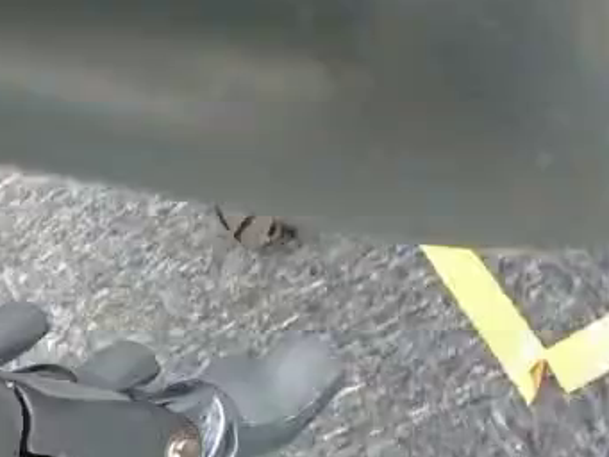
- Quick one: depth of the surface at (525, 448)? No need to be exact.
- Approx. 46 centimeters.
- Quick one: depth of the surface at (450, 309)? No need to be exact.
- Approx. 48 centimeters.
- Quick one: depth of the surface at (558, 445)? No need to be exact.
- Approx. 45 centimeters.
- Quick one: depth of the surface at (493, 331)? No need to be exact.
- Approx. 47 centimeters.
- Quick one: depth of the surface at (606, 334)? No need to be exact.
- Approx. 45 centimeters.
